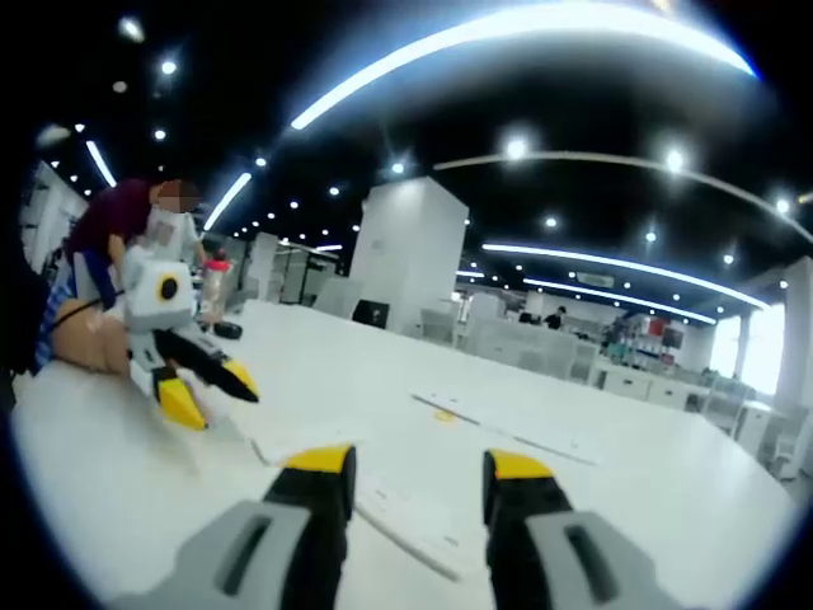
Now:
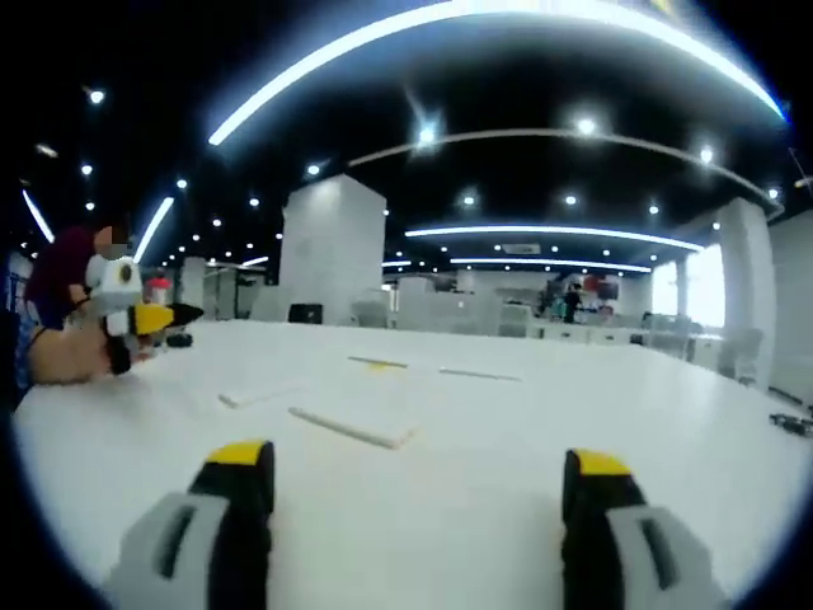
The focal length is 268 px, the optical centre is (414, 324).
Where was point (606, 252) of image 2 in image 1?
[676, 296]
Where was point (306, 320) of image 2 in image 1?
[370, 321]
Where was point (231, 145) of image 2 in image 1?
[316, 131]
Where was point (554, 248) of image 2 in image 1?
[626, 284]
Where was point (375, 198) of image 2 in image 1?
[457, 206]
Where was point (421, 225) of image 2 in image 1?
[499, 240]
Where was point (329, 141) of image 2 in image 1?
[417, 141]
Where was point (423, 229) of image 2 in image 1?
[501, 244]
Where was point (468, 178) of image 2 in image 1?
[551, 199]
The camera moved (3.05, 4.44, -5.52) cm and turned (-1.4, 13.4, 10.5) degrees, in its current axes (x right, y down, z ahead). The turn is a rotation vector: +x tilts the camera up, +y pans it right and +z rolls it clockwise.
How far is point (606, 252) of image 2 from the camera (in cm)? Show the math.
Same point in image 1: (676, 296)
Lens distortion: too large to triangulate
Depth: about 484.6 cm
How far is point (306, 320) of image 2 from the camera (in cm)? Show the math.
Same point in image 1: (370, 321)
Lens distortion: small
With the camera's turn undone = (370, 321) rotated by (1.4, -13.4, -10.5) degrees = (302, 329)
Parallax in y = 329 - 320 = 9 px, too small to triangulate
Depth: about 270.6 cm
